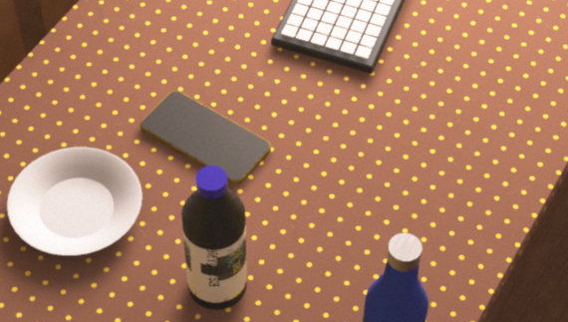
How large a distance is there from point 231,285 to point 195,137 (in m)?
0.229

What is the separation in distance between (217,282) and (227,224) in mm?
91

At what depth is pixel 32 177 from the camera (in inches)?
58.49

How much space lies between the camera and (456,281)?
1.425 metres

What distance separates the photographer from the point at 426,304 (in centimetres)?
124.1

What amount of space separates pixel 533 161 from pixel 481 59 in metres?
0.164

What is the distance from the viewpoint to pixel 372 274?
1430mm

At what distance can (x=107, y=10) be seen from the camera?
5.454 feet

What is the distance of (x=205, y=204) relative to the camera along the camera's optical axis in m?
1.279

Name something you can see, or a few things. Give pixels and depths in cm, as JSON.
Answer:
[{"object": "plate", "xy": [74, 200], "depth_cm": 148.0}]

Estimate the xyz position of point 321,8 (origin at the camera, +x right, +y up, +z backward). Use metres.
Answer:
(0.046, 0.189, -1.646)

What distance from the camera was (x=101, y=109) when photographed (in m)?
1.566

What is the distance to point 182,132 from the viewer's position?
1.536m

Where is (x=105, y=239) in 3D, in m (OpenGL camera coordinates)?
(-0.193, -0.085, -1.435)
